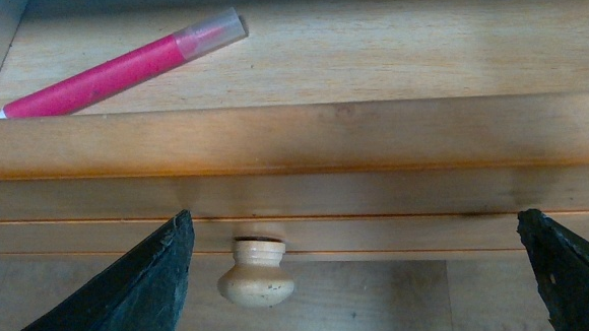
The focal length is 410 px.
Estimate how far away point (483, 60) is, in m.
0.189
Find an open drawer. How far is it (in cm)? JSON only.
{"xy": [318, 140], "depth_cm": 7.4}
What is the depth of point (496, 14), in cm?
19.9
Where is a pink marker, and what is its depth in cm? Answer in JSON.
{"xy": [126, 76], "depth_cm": 19.1}
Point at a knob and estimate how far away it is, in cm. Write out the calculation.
Location: (256, 272)
Endpoints: (255, 236), (255, 307)
Size in pixels = 307 − 236 = 71 px
True size ≈ 2.0 cm
Distance = focal length × true size / size in pixels = 410 × 2.0 / 71 = 11.5 cm
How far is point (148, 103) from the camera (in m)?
0.192
